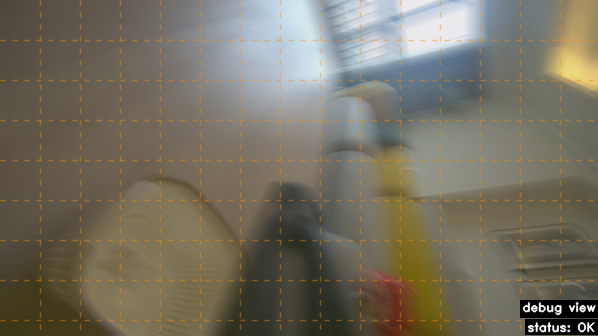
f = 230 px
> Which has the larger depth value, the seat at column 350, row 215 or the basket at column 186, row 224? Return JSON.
{"answer": "seat"}
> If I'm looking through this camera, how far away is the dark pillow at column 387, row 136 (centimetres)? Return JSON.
{"answer_cm": 275.9}
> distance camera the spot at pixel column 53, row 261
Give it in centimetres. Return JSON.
{"answer_cm": 30.9}
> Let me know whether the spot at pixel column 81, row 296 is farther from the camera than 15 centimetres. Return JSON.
{"answer": true}
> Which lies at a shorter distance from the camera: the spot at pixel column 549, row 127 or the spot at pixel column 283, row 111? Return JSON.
{"answer": "spot at pixel column 283, row 111"}
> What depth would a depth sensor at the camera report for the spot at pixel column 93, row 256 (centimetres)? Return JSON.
{"answer_cm": 38.1}
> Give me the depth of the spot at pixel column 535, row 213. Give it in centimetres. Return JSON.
{"answer_cm": 232.5}
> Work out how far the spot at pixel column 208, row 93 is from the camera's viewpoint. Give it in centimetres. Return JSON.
{"answer_cm": 75.2}
